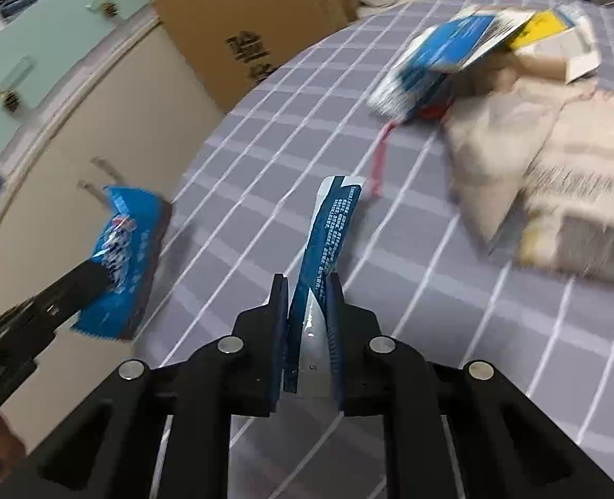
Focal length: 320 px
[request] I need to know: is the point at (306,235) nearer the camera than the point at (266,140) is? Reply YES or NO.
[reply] YES
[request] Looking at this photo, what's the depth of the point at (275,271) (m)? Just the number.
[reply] 0.178
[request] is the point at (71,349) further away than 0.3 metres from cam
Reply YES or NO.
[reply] YES
